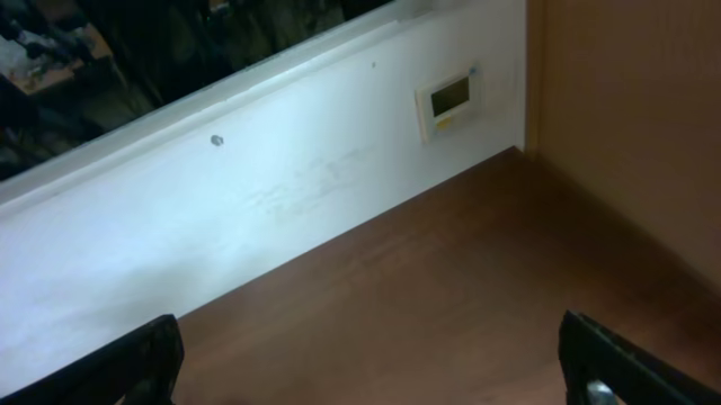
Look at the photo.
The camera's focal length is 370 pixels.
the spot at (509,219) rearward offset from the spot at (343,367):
10.9 centimetres
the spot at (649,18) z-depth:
47.4 centimetres
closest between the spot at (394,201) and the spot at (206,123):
the spot at (206,123)
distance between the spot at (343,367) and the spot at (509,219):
42.4 centimetres
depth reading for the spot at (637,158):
58.8 centimetres
